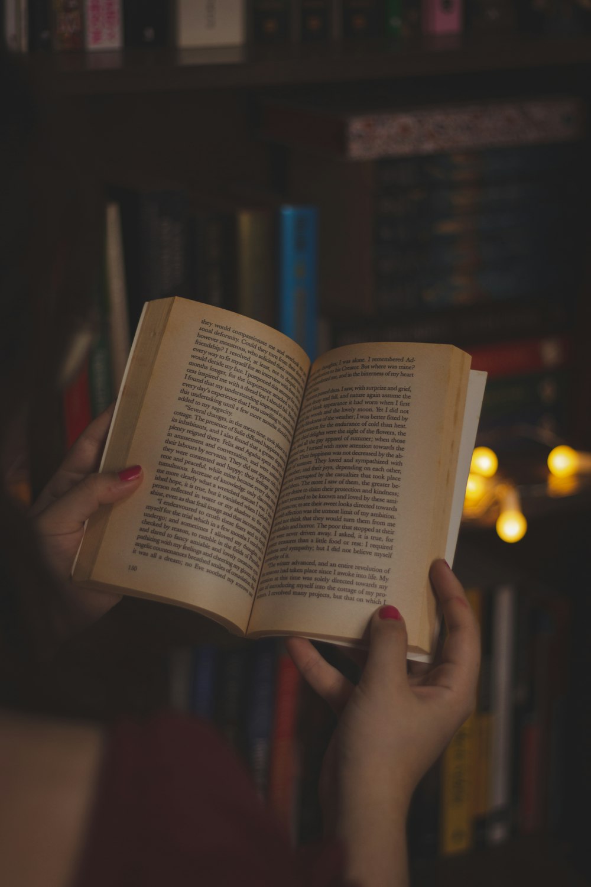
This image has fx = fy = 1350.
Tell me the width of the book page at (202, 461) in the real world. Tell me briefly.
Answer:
Best guess: 105 millimetres.
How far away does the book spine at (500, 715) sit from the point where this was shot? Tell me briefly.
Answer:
Roughly 1195 millimetres.
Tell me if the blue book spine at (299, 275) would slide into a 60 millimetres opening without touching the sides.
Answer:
yes
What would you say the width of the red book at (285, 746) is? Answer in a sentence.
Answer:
It's about 21 millimetres across.
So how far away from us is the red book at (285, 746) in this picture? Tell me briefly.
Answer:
Maybe 1127 millimetres.
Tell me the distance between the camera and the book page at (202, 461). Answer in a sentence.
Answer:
I'd say 797 millimetres.
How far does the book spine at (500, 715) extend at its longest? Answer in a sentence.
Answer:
I make the book spine at (500, 715) about 227 millimetres.
